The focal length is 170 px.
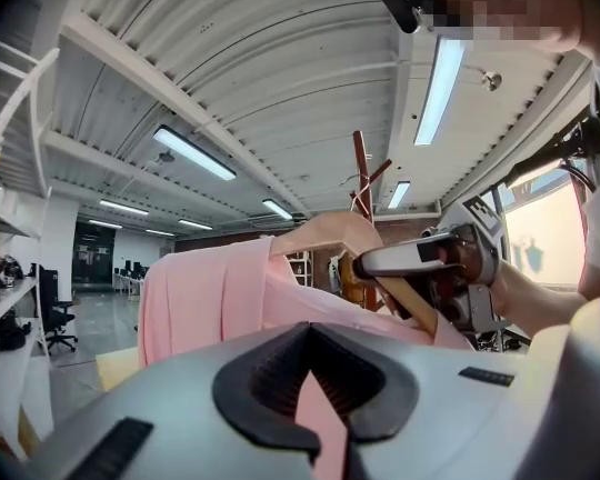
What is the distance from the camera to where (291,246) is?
0.573 feet

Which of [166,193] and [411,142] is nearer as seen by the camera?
[411,142]

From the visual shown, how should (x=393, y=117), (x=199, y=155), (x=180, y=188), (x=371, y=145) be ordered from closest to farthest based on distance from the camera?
1. (x=393, y=117)
2. (x=199, y=155)
3. (x=371, y=145)
4. (x=180, y=188)

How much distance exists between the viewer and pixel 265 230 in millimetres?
4880

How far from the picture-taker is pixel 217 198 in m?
3.79

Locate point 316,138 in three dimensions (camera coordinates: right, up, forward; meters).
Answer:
(0.196, 1.328, 2.003)

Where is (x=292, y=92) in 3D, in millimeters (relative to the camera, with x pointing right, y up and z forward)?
(-89, 1413, 1325)

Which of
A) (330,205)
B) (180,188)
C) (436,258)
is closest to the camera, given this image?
(436,258)

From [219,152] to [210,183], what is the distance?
3.513 feet

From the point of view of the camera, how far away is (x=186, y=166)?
2.38m

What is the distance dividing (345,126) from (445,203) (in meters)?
3.80

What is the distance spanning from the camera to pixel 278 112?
157.6cm

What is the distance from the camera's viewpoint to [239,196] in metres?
3.75

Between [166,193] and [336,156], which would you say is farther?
[166,193]

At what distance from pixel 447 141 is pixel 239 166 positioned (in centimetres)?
317.5

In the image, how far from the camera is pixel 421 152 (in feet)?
6.79

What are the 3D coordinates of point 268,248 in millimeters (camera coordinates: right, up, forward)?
(-33, -9, 173)

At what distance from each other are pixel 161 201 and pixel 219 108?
10.914ft

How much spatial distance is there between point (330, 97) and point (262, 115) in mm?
742

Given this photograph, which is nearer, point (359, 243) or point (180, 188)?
point (359, 243)

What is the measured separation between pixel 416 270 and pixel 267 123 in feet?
7.14

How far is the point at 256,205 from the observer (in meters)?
4.35

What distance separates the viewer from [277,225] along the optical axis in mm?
4749
